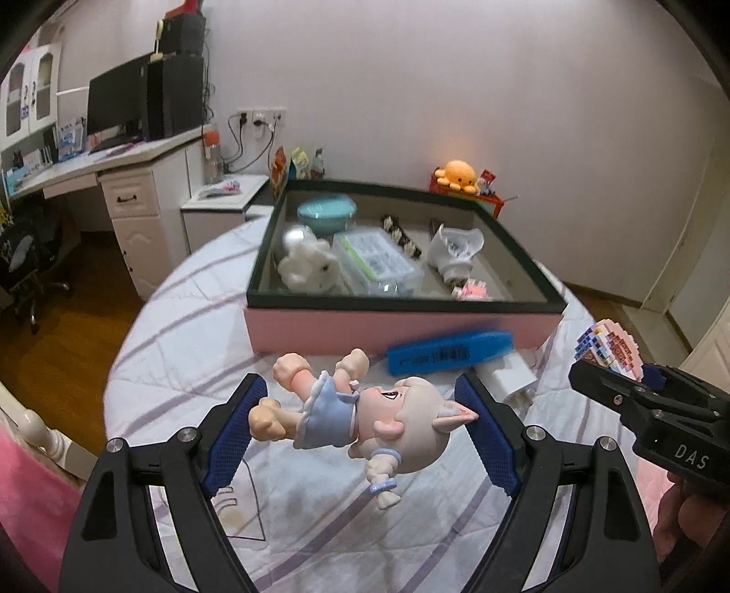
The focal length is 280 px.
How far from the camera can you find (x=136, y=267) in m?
0.963

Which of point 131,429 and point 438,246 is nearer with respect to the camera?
point 131,429

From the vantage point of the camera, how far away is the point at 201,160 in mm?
1025

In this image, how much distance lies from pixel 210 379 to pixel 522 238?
5.763 ft

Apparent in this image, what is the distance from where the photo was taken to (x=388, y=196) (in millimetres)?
366

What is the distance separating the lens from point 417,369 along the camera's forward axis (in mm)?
205

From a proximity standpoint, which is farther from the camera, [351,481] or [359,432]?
[351,481]

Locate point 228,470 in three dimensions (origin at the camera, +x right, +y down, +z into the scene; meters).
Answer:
(-0.039, 0.051, 0.066)

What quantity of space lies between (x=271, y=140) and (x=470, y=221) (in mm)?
1134

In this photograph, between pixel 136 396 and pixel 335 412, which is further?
pixel 136 396

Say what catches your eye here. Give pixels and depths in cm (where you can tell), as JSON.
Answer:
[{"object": "teal lidded bowl", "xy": [326, 211], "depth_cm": 31.7}, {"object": "striped bedspread", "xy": [182, 329], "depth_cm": 20.3}, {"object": "white charger block", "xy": [510, 378], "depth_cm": 19.3}, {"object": "clear plastic case", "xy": [378, 262]}, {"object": "blue stapler-like bar", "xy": [450, 353], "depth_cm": 20.1}, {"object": "small doll", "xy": [365, 410], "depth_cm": 9.0}]

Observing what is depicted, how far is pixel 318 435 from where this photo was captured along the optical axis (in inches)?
3.51

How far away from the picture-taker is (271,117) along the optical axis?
105.7cm

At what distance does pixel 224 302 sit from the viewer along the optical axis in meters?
0.235

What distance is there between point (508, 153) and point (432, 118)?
0.437 m

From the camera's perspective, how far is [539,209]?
1334mm

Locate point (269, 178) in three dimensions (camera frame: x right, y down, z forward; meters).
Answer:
(-0.427, -0.589, 1.222)

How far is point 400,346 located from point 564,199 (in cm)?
172.5
